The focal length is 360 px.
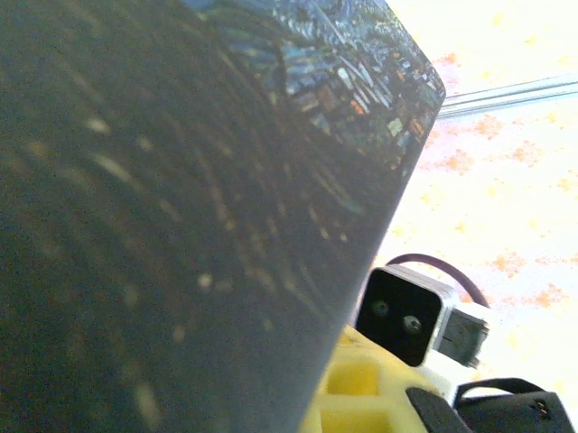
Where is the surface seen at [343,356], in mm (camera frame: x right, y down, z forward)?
(12, 29, 74)

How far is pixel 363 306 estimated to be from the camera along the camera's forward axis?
0.642ft

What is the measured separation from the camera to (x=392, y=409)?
2.24 inches

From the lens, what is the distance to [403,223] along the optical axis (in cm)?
76.0

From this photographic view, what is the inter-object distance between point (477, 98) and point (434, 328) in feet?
2.347

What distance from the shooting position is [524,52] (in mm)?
630

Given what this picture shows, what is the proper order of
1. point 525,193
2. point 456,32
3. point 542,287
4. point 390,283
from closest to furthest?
point 390,283
point 456,32
point 542,287
point 525,193

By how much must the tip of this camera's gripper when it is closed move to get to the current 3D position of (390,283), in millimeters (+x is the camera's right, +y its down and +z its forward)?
(55, 0, 94)

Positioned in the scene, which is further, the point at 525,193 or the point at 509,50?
the point at 525,193

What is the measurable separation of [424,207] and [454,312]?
620mm

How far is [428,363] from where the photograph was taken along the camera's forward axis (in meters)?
0.176

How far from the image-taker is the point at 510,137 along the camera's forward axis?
2.363 feet

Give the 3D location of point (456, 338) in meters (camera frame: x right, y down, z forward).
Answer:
(0.084, 0.059, 0.172)

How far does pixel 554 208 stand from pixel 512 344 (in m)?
0.266

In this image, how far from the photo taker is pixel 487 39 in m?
0.602

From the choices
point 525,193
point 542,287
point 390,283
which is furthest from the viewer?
point 525,193

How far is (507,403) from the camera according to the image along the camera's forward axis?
0.712 feet

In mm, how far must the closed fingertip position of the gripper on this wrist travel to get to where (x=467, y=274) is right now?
698

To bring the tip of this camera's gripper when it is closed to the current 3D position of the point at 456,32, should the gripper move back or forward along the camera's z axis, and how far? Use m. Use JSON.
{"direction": "forward", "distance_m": 0.497}

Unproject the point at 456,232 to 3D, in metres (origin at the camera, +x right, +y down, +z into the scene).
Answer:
(0.348, 0.030, 0.716)

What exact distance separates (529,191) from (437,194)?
16.6 cm

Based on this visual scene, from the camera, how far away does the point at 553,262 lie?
2.112 ft

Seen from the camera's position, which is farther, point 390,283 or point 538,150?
point 538,150

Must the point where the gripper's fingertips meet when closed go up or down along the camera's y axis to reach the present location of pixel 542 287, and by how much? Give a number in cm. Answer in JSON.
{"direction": "down", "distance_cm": 9.3}

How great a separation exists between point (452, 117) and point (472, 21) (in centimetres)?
23.7

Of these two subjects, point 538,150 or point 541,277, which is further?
point 538,150

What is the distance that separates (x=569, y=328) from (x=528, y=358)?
85 millimetres
